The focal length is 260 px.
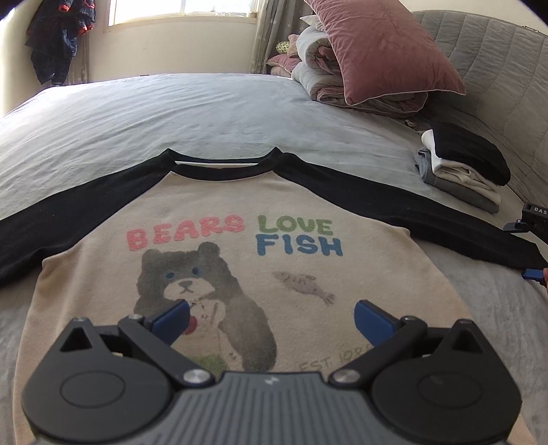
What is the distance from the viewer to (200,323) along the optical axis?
6.20 inches

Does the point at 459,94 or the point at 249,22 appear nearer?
the point at 459,94

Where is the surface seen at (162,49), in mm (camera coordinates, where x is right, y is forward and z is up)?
(-960, 1615, 1683)

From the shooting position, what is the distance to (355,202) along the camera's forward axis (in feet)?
0.98

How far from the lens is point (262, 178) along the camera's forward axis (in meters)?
0.30

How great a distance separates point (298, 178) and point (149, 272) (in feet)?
0.70

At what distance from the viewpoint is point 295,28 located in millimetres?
1637

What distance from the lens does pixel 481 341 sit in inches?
2.42

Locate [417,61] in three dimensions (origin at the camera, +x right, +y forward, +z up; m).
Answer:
(0.420, 0.510, 0.520)

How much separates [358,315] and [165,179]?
248 millimetres

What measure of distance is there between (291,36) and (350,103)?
4.324ft

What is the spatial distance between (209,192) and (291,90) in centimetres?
83.0

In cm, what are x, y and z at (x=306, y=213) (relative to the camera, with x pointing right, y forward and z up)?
(3.6, 26.6, 2.9)

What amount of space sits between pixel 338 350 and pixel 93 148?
45.2cm

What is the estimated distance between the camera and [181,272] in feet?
0.61

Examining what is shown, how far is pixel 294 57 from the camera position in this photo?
54.55 inches

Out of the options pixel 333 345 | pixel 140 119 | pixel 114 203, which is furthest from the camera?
pixel 140 119

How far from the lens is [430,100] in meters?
0.78

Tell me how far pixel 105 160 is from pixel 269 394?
385 mm

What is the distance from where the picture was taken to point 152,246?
19.8 centimetres

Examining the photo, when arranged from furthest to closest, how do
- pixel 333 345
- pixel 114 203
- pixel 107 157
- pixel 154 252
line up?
pixel 107 157 → pixel 114 203 → pixel 154 252 → pixel 333 345

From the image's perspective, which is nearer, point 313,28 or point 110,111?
point 110,111

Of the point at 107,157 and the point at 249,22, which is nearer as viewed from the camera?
the point at 107,157
